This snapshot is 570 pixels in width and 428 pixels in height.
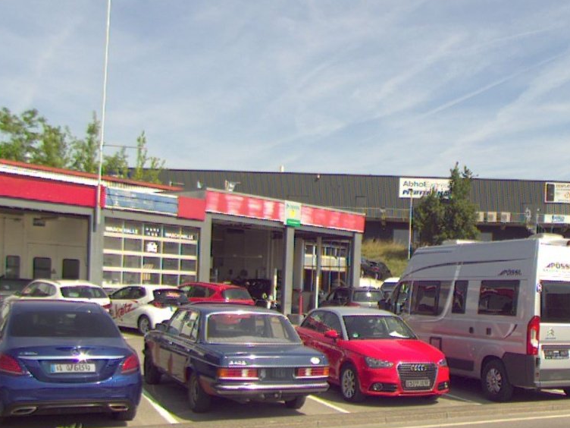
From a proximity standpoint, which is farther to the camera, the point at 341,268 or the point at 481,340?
the point at 341,268

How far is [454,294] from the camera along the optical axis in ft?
43.7

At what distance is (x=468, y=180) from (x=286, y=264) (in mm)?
40605

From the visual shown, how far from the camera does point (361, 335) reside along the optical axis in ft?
39.1

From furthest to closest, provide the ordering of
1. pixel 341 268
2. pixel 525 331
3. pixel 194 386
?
1. pixel 341 268
2. pixel 525 331
3. pixel 194 386

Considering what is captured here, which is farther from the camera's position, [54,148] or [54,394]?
[54,148]

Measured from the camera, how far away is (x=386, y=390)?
12.1 metres

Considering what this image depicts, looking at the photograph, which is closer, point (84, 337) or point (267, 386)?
point (84, 337)

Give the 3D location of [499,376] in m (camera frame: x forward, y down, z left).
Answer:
(11.84, 2.57, -3.55)

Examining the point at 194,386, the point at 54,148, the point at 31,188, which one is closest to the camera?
the point at 194,386

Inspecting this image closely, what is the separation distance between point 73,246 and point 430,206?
42.2 m

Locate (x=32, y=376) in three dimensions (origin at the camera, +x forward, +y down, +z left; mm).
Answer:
(8641, 1760, 2789)

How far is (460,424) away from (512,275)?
144 inches

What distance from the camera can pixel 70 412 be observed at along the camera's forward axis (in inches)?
382

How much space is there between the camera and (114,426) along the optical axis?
8489 mm

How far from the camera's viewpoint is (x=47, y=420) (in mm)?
9233

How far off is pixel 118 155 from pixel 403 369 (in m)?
39.9

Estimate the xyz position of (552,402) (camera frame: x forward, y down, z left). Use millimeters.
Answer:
(10852, 2766, -4108)

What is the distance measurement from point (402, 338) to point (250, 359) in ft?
10.3

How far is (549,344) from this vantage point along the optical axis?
11.5m

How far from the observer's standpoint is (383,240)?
245 ft

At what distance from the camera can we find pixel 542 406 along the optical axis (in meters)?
10.5

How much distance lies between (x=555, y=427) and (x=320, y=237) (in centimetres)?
2998
